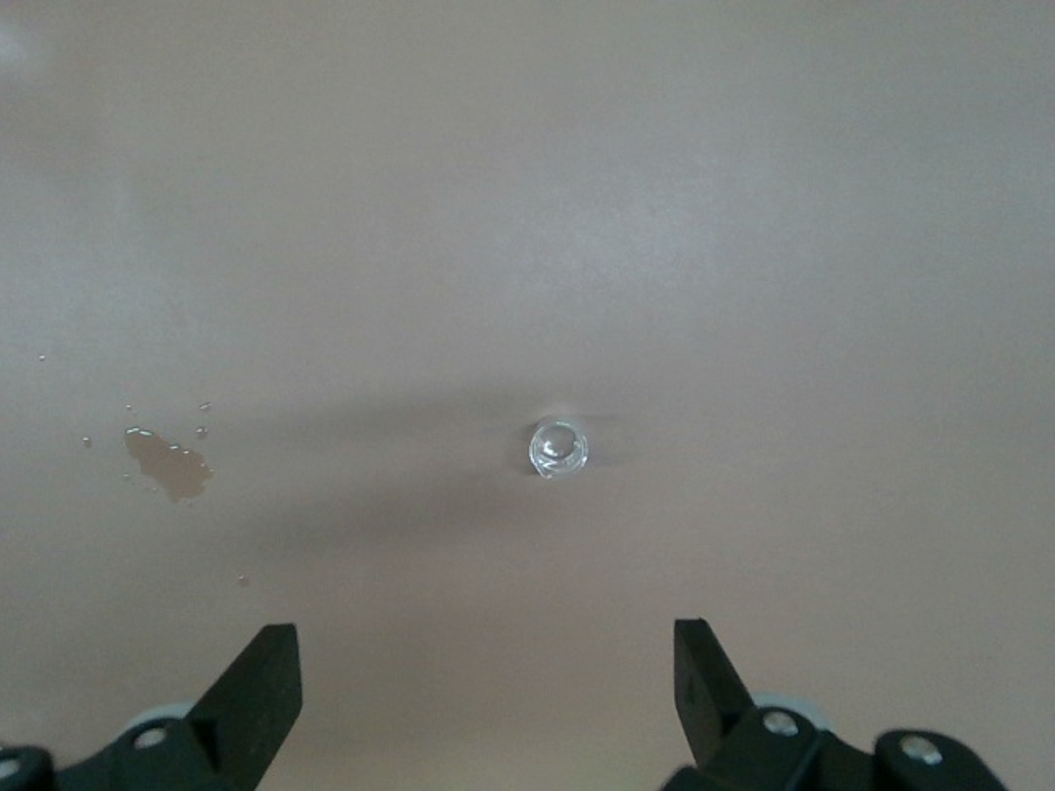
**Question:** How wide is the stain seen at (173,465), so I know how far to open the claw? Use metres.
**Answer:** 0.044

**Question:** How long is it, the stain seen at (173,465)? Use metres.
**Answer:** 0.090

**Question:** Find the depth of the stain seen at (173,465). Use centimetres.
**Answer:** 62.1

